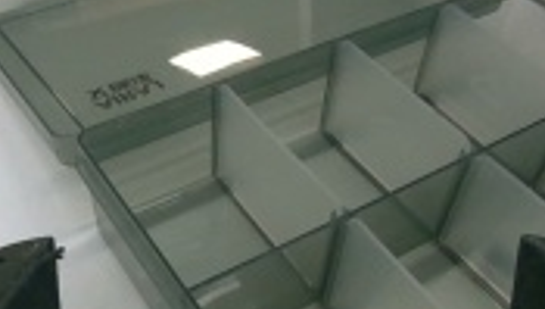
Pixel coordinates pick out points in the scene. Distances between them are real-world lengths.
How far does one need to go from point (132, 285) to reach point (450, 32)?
0.489ft

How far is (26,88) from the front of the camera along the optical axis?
0.265 m

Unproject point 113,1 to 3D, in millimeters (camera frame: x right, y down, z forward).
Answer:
(-75, -70, 321)

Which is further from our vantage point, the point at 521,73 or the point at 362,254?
the point at 521,73

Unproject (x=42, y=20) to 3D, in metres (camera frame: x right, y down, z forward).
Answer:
(-0.103, -0.059, 0.304)

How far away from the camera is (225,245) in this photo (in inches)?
8.70

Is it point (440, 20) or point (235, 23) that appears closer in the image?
point (440, 20)

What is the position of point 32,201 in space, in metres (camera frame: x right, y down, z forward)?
(-0.083, 0.016, 0.229)

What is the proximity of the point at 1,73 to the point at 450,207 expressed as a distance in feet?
0.575

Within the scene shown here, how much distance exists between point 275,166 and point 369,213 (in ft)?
0.104

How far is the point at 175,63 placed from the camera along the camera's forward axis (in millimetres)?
291

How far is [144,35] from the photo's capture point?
304 millimetres

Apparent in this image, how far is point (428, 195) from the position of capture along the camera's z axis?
201 mm

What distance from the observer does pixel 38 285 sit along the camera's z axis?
85 mm

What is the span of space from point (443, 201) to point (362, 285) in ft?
0.145

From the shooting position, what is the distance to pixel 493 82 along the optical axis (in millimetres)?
255

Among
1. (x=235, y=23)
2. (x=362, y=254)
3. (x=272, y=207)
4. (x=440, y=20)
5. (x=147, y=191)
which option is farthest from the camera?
(x=235, y=23)

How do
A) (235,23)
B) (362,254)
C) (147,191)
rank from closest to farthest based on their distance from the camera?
(362,254) → (147,191) → (235,23)

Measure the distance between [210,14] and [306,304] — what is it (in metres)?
0.167

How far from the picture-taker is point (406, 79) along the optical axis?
0.910ft

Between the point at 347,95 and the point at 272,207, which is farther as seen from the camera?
the point at 347,95

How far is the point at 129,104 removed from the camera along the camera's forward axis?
266 millimetres

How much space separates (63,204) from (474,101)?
156mm
